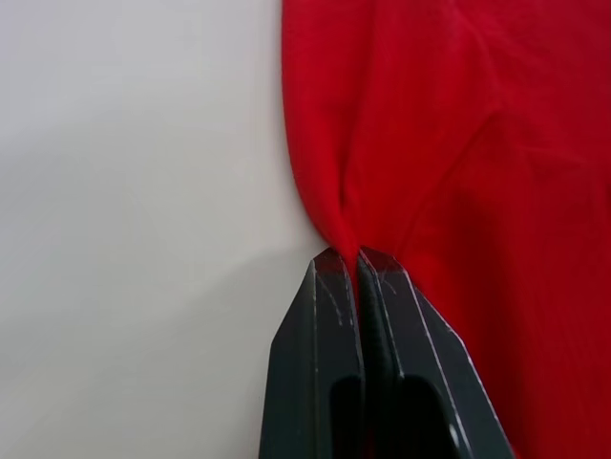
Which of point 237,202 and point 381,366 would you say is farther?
point 237,202

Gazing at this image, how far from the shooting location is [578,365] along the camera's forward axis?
0.086m

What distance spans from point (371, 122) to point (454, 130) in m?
0.026

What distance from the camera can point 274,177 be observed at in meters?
0.105

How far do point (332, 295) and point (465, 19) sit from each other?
117mm

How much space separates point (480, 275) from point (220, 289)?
0.068 m

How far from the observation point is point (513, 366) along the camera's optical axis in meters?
0.085

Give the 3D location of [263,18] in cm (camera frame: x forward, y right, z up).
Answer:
(12.7, -1.4, 7.1)

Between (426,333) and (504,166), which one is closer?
(426,333)

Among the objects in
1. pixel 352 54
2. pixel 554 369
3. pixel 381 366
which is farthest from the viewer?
pixel 352 54

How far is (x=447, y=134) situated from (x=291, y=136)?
0.152 ft

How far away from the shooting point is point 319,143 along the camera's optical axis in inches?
4.16

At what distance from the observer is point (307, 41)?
12.1 centimetres

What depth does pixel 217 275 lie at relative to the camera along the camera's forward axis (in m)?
0.097

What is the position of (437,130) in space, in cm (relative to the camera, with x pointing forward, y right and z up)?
(11.2, 4.0, 2.9)

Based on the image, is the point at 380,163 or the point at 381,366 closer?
the point at 381,366

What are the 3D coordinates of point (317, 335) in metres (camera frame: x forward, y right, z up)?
(0.061, 0.002, -0.017)

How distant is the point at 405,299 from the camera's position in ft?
0.224

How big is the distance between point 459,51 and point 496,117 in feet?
0.087

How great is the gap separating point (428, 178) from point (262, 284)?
0.179ft

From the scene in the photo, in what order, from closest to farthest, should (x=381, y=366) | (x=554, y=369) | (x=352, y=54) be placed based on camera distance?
1. (x=381, y=366)
2. (x=554, y=369)
3. (x=352, y=54)

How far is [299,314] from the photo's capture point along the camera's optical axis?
0.218 feet

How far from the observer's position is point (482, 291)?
9.6 cm
